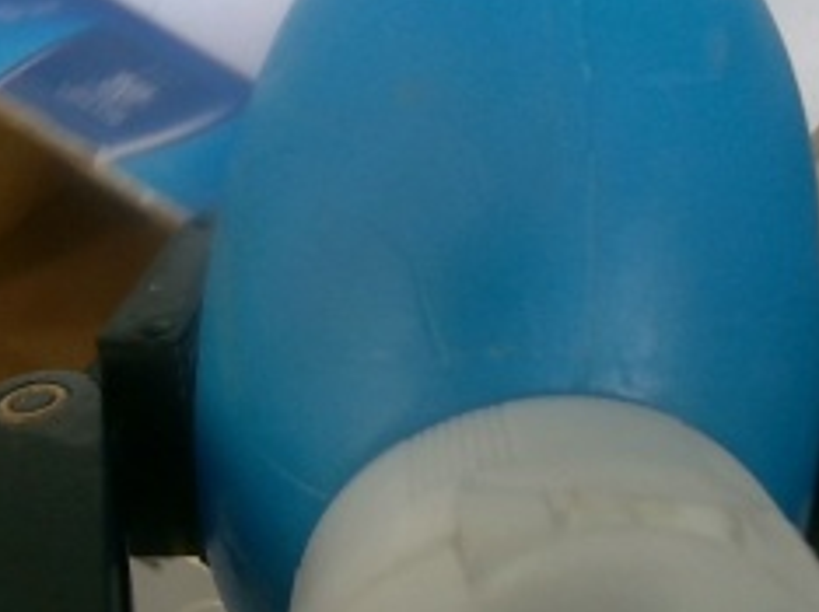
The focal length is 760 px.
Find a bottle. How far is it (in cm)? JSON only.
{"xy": [526, 190], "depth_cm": 6.7}
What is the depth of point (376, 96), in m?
0.07
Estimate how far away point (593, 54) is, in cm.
7.2
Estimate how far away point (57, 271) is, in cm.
33.9
